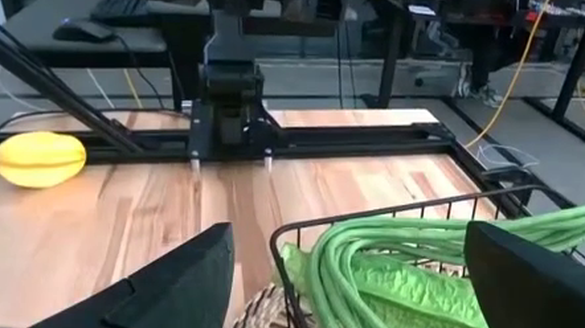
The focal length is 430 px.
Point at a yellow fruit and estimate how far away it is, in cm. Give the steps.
Position in the image: (40, 159)
Opposite edges: (39, 131), (39, 188)
Span in the image = 188 - 131 = 57 px
Real span: about 7.2 cm
Distance from the camera = focal length * real span / span in the image = 430 * 7.2 / 57 = 54.3 cm
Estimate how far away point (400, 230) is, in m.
0.340
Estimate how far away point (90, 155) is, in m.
0.590
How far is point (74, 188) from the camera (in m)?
0.543
